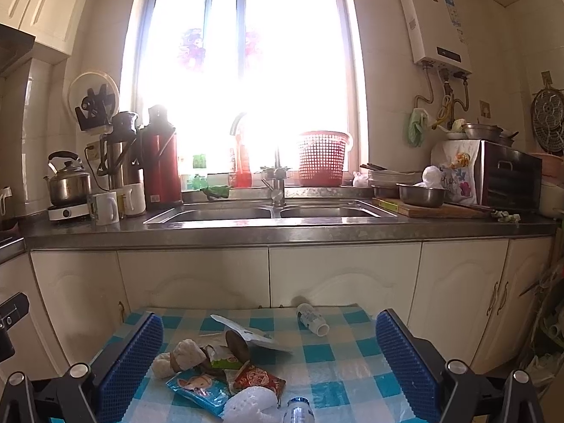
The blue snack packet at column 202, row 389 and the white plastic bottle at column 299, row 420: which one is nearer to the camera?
The white plastic bottle, I think.
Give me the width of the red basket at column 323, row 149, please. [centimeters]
About 18.4 cm.
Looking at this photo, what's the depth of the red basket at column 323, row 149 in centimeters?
About 98.1 cm from the camera.
